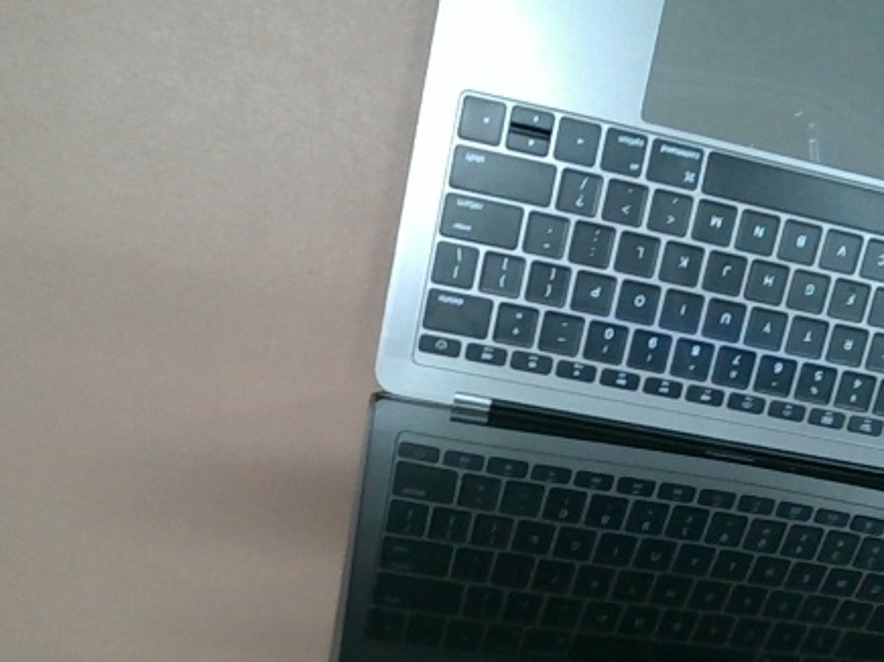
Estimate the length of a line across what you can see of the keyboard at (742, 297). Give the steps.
Physical size ≈ 9.9 cm
Edge pixels: (718, 407), (772, 167)
Size in the image = sqrt((772 - 718)^2 + (407 - 167)^2) = 246 px
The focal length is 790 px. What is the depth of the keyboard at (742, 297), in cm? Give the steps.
Depth = focal length * physical size / size in the image = 790 * 9.9 / 246 = 31.8 cm
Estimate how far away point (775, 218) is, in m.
0.318
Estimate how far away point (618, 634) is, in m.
0.184
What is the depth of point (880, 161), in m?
0.320
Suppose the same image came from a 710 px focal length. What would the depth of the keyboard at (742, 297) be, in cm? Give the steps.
Depth = focal length * physical size / size in the image = 710 * 9.9 / 246 = 28.6 cm
